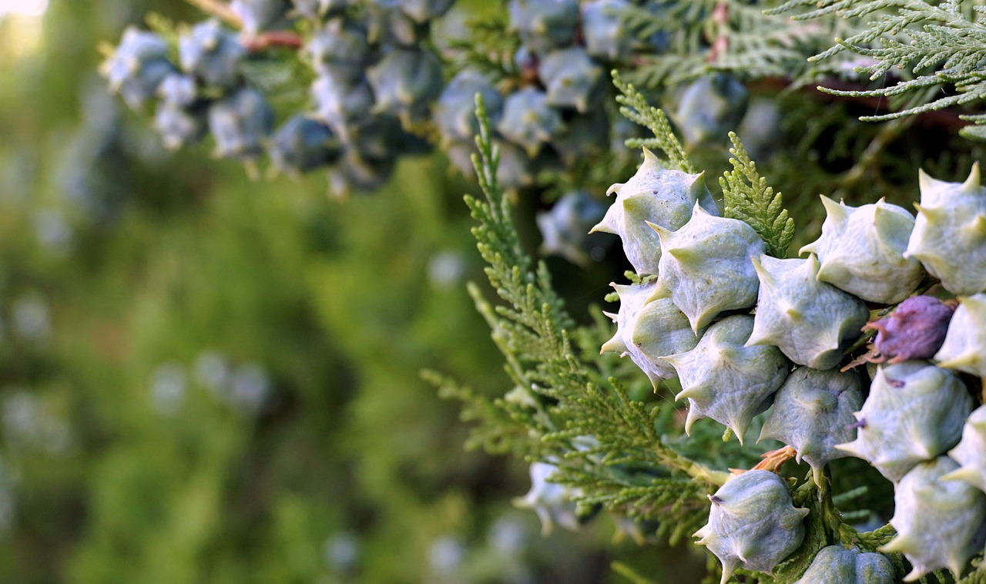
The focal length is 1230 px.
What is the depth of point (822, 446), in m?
0.167
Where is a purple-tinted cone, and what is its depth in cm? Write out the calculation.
Position in the image: (912, 329)
Endpoints: (877, 349), (951, 308)
Size in the image = sqrt((951 - 877)^2 + (349 - 308)^2) = 85 px
True size ≈ 1.1 cm
Distance from the camera = focal length * true size / size in the image = 1230 * 1.1 / 85 = 15.9 cm
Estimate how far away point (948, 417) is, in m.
0.152
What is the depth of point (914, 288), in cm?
15.8
